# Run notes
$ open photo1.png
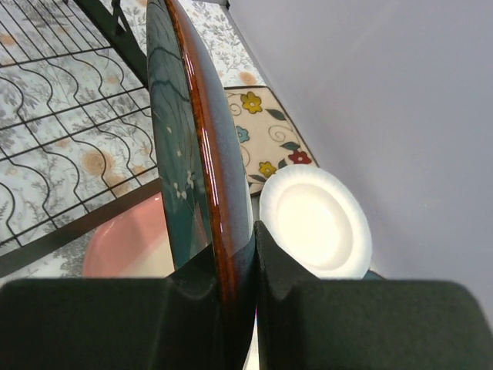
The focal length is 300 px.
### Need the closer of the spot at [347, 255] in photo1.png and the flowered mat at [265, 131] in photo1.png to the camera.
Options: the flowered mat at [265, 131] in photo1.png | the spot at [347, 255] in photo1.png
the spot at [347, 255] in photo1.png

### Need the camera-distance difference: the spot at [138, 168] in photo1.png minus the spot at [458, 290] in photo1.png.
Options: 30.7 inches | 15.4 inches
15.4 inches

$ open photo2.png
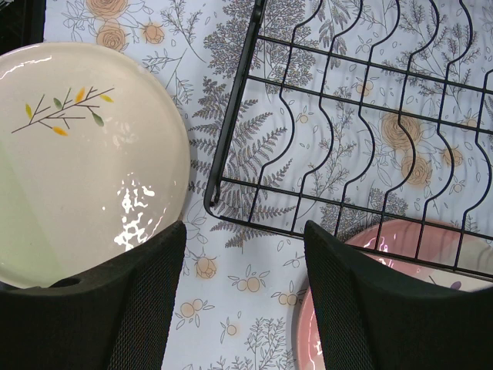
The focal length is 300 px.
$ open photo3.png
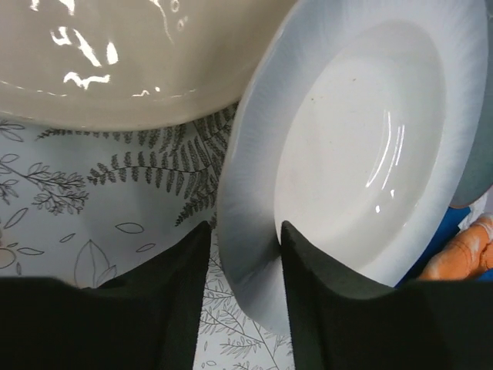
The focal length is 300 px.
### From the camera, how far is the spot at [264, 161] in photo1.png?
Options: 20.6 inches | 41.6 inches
20.6 inches

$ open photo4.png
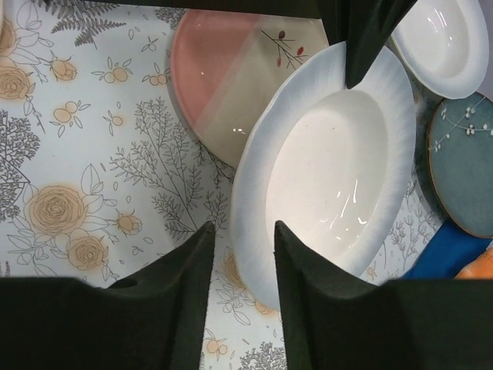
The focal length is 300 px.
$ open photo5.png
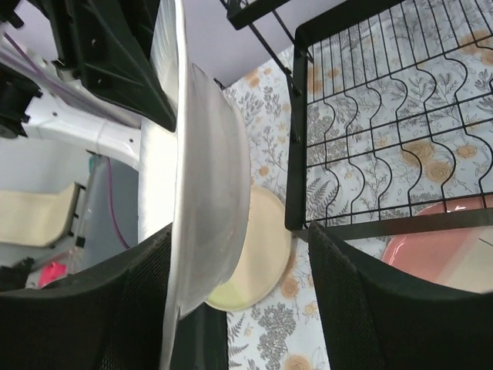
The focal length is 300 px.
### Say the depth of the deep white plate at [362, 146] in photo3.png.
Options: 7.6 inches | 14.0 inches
7.6 inches

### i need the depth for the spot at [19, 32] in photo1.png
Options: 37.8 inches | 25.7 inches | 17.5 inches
17.5 inches

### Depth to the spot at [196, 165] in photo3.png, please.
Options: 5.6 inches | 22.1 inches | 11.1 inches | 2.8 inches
5.6 inches

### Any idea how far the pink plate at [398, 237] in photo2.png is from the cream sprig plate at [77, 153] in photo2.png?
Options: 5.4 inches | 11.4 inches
11.4 inches

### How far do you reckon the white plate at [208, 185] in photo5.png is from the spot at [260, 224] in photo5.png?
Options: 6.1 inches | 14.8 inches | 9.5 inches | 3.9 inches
14.8 inches

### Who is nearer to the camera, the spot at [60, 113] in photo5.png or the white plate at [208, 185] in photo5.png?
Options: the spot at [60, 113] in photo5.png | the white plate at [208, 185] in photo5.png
the white plate at [208, 185] in photo5.png

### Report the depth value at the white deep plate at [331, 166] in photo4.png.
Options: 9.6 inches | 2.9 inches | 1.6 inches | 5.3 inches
9.6 inches

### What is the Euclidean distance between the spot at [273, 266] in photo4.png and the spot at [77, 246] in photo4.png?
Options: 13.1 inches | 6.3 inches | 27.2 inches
6.3 inches

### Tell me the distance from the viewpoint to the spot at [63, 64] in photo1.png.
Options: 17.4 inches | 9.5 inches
17.4 inches

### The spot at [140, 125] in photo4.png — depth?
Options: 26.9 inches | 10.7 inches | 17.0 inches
10.7 inches

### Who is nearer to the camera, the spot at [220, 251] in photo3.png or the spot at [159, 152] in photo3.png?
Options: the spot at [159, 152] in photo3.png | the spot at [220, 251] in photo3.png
the spot at [220, 251] in photo3.png

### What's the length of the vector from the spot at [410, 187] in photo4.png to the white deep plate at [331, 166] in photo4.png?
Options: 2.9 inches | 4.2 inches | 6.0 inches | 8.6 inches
8.6 inches

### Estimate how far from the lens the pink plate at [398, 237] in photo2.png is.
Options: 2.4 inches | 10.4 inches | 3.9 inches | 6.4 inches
10.4 inches

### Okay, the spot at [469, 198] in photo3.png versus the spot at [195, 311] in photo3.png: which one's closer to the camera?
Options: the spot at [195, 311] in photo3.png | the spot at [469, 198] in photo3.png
the spot at [195, 311] in photo3.png

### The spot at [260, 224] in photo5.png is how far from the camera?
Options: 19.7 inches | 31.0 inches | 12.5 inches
19.7 inches

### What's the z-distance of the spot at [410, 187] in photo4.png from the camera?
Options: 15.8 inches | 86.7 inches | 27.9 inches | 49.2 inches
15.8 inches

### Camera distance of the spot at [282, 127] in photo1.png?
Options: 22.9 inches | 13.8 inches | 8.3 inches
22.9 inches

